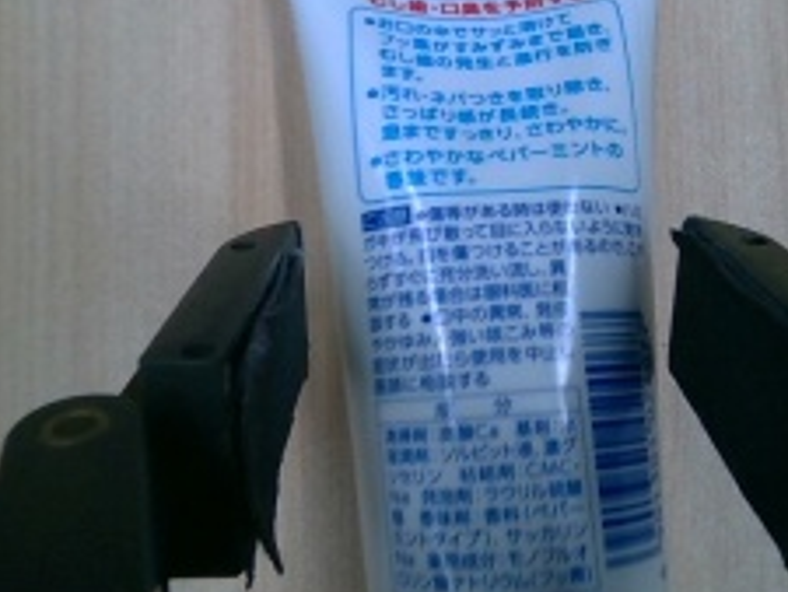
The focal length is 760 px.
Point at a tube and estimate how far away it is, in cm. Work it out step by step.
Location: (495, 236)
Edges: (338, 276), (649, 273)
Span in pixels = sqrt((649 - 338)^2 + (276 - 273)^2) = 311 px
Actual span ≈ 4.1 cm
Distance from the camera = focal length * actual span / span in pixels = 760 * 4.1 / 311 = 10.0 cm
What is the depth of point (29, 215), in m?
0.125
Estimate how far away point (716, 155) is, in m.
0.131
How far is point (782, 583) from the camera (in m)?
0.127
